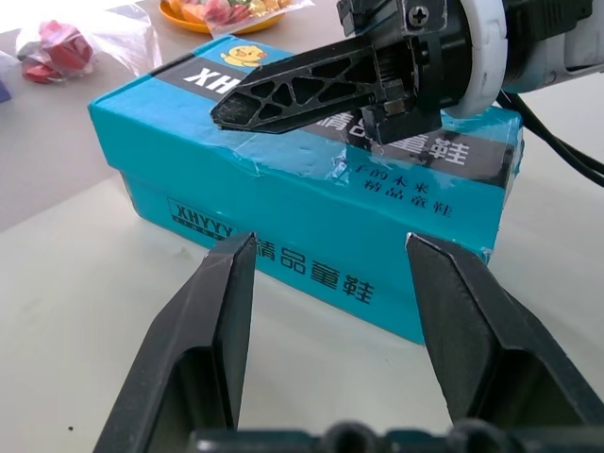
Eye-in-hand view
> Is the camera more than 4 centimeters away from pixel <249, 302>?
yes
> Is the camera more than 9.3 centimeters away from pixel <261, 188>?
yes
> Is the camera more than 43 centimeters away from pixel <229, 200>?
no
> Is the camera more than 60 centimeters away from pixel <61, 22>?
no
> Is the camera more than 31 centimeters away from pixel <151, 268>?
no
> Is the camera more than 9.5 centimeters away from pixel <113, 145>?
yes
